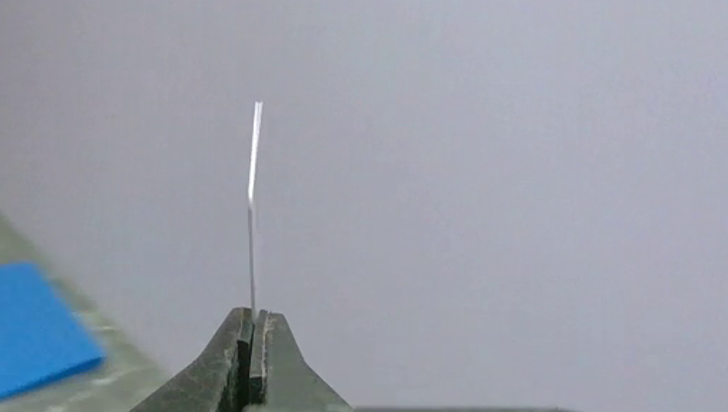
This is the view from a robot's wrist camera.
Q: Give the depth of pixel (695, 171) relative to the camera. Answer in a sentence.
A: In camera coordinates, pixel (695, 171) has a depth of 22.8in.
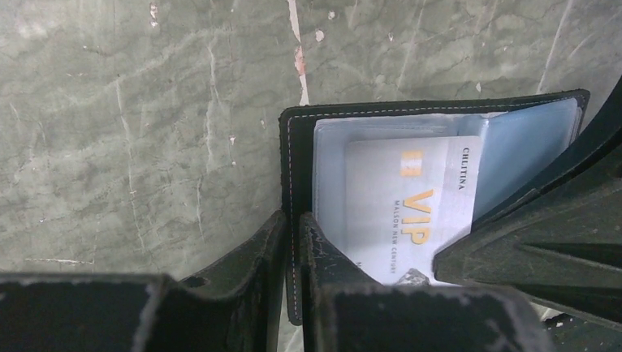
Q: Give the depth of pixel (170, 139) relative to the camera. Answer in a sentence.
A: In camera coordinates, pixel (170, 139) has a depth of 5.1in.
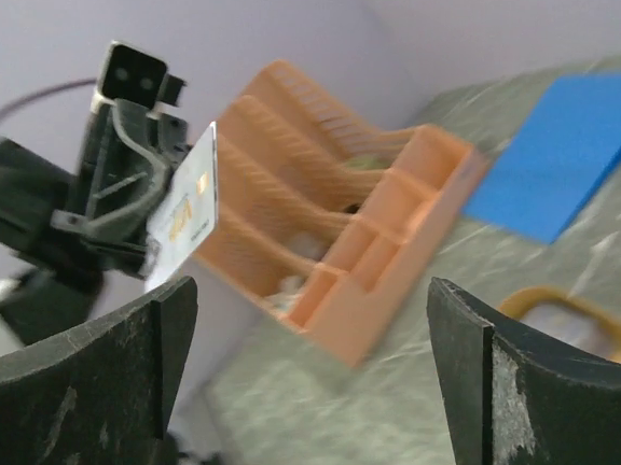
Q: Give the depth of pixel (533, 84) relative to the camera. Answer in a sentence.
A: In camera coordinates, pixel (533, 84) has a depth of 26.8in.
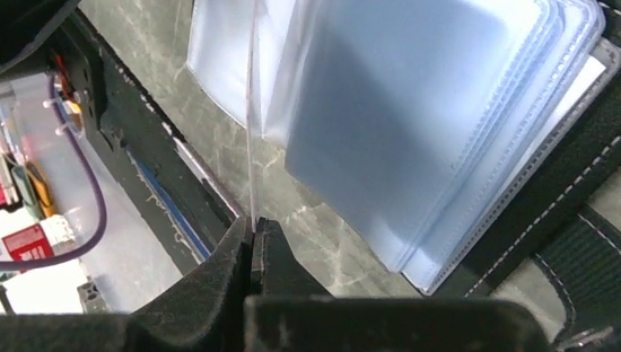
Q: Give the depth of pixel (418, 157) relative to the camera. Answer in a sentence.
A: In camera coordinates, pixel (418, 157) has a depth of 5.3in.
